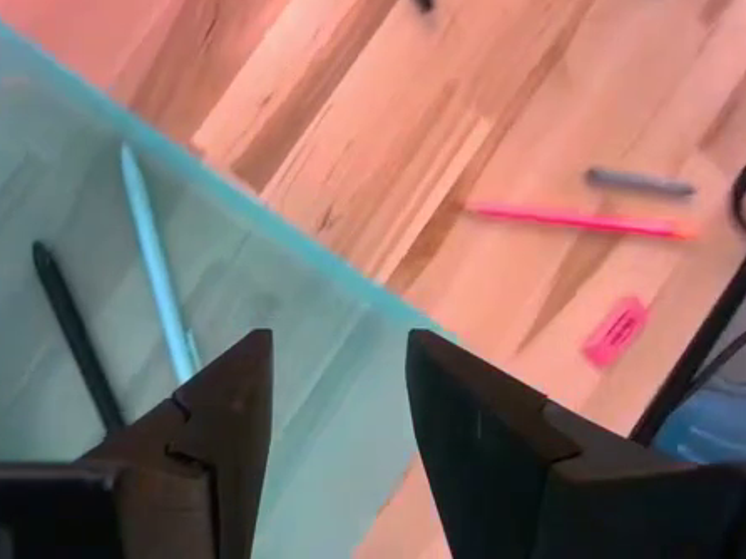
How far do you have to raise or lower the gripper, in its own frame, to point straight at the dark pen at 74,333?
Down by 6.5 cm
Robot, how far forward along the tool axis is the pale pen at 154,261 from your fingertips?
15.4 cm
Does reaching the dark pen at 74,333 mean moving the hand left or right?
Left
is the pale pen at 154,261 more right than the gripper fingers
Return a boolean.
False
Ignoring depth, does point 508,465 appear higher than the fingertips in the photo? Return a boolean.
False
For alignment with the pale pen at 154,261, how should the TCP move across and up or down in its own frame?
Left by 8.2 cm and down by 3.5 cm
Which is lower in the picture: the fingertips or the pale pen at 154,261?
The fingertips
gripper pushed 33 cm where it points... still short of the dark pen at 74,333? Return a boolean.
False
